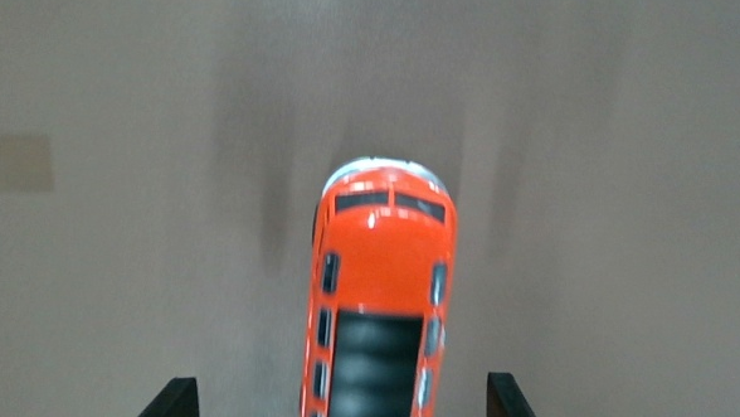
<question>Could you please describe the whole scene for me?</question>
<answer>A toy vehicle with a bright orange-red body and a dark roof section rests on a plain greyish surface, seen from above. Two dark gripper tips show at the bottom of the picture, one on either side of it. There is also a small tan patch at the left edge.</answer>
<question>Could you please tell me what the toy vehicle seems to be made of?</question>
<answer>It seems to be made of shiny, hard material, probably painted metal or plastic.</answer>
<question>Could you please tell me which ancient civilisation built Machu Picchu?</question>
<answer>Machu Picchu was built by the Inca civilisation.</answer>
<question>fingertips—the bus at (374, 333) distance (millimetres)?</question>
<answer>About 27 millimeters from the bus at (374, 333).</answer>
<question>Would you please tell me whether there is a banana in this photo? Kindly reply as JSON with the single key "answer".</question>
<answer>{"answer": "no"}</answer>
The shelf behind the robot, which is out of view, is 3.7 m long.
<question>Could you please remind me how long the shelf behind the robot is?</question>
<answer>It is 3.7 m long.</answer>
